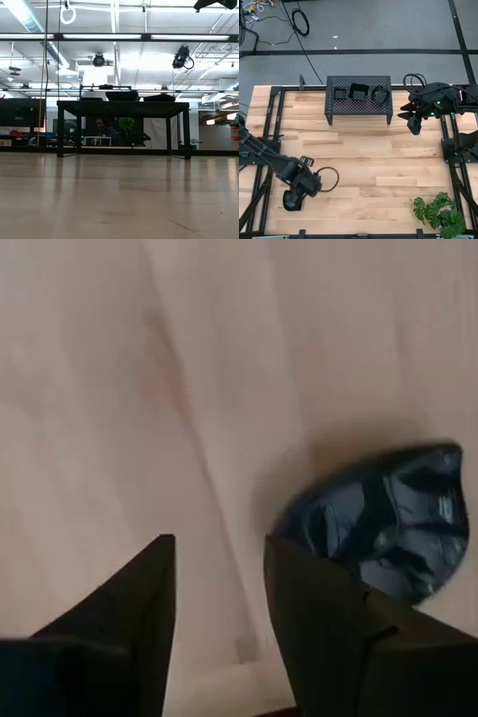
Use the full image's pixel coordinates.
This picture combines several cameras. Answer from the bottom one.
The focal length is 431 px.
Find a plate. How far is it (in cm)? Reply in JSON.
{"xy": [380, 523], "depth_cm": 18.7}
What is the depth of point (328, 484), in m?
0.191
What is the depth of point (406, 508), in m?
0.186
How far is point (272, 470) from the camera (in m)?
0.201
